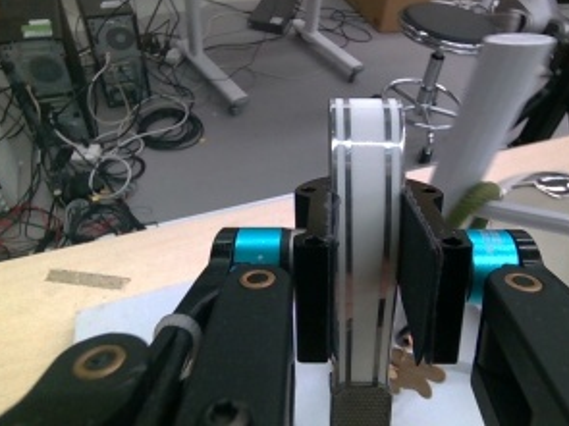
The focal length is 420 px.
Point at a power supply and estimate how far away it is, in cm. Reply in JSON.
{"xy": [108, 18], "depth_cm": 133.7}
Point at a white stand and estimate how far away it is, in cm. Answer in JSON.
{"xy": [305, 26], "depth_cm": 201.7}
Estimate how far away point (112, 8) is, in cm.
136.1
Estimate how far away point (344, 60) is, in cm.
188.1
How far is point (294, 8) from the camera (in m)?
2.226
